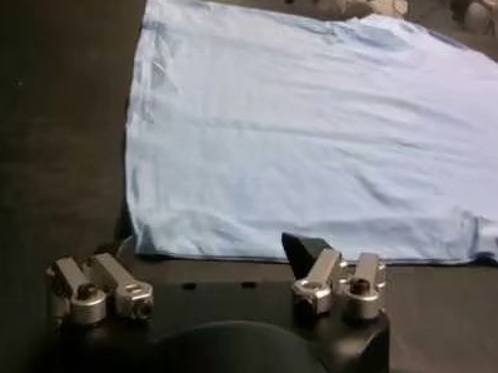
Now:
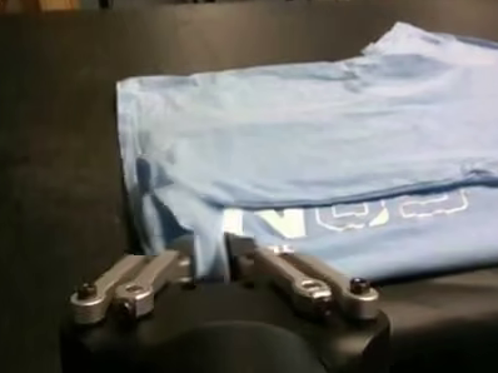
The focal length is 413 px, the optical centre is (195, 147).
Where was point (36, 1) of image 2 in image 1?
out of view
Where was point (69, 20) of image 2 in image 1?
out of view
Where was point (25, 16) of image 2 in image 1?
out of view
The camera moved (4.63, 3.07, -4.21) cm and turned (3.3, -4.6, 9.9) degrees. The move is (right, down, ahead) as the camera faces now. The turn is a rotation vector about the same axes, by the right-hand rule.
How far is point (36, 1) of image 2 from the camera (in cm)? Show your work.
Match in image 1: out of view, so can't triangulate
Depth ≈ 106.1 cm
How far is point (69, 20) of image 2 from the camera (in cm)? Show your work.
Match in image 1: out of view, so can't triangulate
Depth ≈ 61.7 cm
